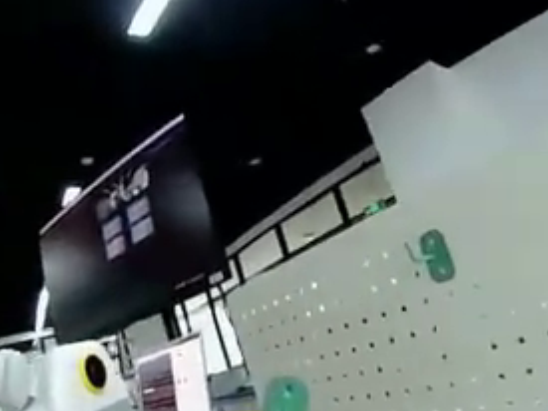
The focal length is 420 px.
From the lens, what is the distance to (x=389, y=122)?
319.0cm

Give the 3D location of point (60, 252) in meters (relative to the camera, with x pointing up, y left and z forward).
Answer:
(-0.098, 0.560, 1.004)

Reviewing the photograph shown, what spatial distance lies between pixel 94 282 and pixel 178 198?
0.317 m

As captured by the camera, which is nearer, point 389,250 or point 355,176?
point 389,250

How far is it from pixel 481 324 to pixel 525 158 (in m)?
0.136

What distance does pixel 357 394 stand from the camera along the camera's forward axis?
404 millimetres

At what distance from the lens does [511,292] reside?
0.279 m

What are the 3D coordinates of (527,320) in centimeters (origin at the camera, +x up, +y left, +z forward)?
(-8.0, -19.0, 26.8)

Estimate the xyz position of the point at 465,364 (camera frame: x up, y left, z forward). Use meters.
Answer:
(-0.129, -0.160, 0.309)

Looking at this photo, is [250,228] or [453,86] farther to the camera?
[250,228]

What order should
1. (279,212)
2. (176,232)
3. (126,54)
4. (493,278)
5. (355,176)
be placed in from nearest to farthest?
(493,278), (176,232), (126,54), (355,176), (279,212)

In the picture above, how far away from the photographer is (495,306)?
29.0cm

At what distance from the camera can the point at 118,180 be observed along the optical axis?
3.000 feet

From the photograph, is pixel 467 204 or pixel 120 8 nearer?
pixel 467 204

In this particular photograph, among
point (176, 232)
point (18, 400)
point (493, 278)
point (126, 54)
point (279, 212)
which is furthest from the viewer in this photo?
point (279, 212)

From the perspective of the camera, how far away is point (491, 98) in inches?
101.63

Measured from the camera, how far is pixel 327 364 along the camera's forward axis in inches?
17.26

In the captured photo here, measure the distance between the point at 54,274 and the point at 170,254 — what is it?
44.1 cm

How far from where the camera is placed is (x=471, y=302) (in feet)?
1.006

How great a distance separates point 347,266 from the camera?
1.353 ft

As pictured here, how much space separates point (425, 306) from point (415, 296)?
1.3 cm

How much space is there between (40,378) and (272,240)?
16.088 ft

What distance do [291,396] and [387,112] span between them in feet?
10.629
